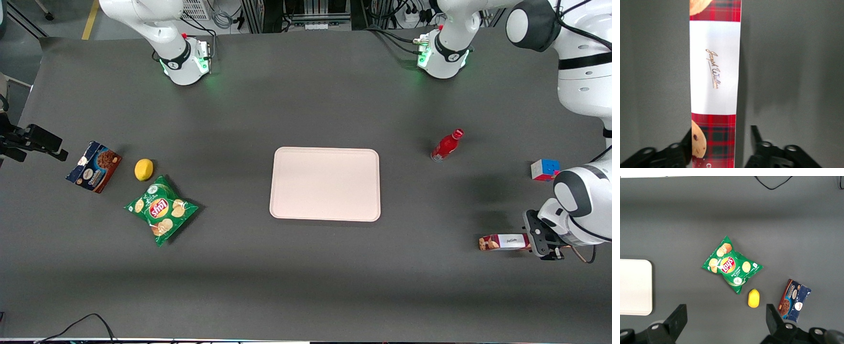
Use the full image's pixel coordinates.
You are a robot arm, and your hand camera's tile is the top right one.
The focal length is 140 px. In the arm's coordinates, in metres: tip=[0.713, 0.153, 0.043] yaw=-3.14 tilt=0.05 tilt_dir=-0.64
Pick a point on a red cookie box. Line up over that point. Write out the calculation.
Red cookie box: at (713, 80)
Spot straight below the gripper: (723, 129)
Offset right in the image ≈ 0.000 m
Offset up in the image ≈ 0.064 m
Image right, in the arm's axes = (cos(yaw), sin(yaw)) = (cos(-3.14), sin(-3.14)) = (-1.000, -0.002)
Image up, in the arm's axes = (-sin(yaw), cos(yaw)) = (0.002, -1.000)
Move = offset right * image right + offset up * image up = 0.000 * (-1.000, -0.002) + 0.064 * (0.002, -1.000) = (0.000, -0.064) m
Goal = tip + move = (0.713, 0.153) + (0.000, -0.064) = (0.713, 0.089) m
Length of the move = sqrt(0.000^2 + (-0.064)^2) = 0.064 m
Lined up before moving (within 0.02 m)? 0.064 >= 0.02, so no
